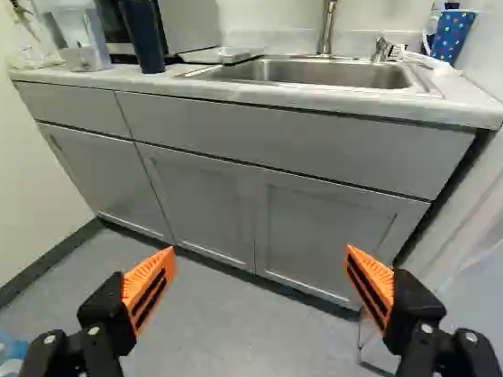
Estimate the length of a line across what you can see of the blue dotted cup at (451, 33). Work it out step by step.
Physical size ≈ 8.0 cm
Endpoints: (437, 28), (464, 39)
Apparent size = √((464 − 437)² + (39 − 28)²) = 29 px
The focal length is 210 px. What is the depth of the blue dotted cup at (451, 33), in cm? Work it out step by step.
Depth = focal length × physical size / apparent size = 210 × 8.0 / 29 = 57.9 cm
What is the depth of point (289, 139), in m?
0.518
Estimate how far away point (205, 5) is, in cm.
82.5
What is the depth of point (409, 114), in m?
0.396
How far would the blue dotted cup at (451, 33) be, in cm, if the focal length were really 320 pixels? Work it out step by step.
Depth = focal length × physical size / apparent size = 320 × 8.0 / 29 = 88.3 cm
